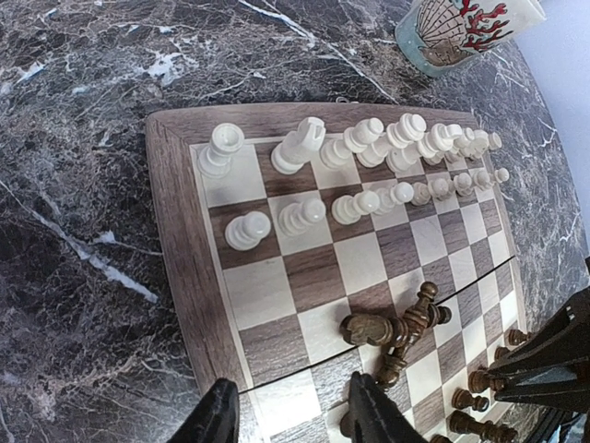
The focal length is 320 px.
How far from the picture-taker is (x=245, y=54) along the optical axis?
201mm

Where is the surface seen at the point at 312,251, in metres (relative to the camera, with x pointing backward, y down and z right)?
(-0.163, 0.015, 0.013)

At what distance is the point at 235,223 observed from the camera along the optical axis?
0.139 m

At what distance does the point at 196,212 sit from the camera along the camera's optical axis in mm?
143

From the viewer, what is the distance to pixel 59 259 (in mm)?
134

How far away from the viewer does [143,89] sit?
168 mm

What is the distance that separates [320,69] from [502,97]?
1.074 ft

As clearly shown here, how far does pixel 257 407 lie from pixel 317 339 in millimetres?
46

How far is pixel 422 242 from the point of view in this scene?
0.196 m

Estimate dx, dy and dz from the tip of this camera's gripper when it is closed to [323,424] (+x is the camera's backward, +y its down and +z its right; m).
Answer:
(-0.053, 0.053, 0.017)

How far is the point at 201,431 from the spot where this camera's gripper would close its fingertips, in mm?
39

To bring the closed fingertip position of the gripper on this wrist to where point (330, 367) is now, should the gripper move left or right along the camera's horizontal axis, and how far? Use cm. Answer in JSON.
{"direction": "right", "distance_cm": 2.0}

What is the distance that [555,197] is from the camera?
0.386 metres

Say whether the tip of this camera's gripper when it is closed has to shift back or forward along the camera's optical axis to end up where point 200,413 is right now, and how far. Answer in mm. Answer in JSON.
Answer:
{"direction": "back", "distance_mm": 24}

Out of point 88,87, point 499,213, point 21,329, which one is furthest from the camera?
point 499,213

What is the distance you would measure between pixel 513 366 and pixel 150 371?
7.92 inches

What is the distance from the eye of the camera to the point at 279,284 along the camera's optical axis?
0.152 meters

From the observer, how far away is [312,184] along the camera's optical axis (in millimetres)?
171

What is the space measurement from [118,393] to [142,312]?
4.7cm

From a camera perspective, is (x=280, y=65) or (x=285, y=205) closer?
(x=285, y=205)

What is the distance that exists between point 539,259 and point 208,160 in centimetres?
41.6

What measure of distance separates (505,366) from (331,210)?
0.141 metres

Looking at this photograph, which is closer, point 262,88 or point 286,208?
point 286,208

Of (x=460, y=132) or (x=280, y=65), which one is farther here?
(x=280, y=65)

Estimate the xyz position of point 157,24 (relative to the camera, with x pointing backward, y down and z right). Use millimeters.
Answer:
(-178, -138, -91)

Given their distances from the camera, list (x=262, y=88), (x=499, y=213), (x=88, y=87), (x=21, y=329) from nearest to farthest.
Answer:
(x=21, y=329)
(x=88, y=87)
(x=262, y=88)
(x=499, y=213)

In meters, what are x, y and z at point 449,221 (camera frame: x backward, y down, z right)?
(-0.212, -0.001, 0.119)
